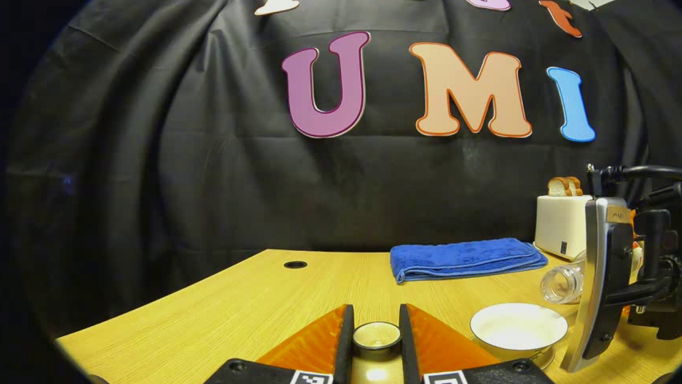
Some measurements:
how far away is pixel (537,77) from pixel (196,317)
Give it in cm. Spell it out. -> One hundred six centimetres.
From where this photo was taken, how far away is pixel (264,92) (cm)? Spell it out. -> Seventy centimetres.
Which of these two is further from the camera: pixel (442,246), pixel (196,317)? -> Pixel (442,246).
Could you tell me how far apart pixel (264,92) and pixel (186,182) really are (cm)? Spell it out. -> Thirty-seven centimetres.
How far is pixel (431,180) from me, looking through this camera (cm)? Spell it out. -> Sixty-four centimetres.
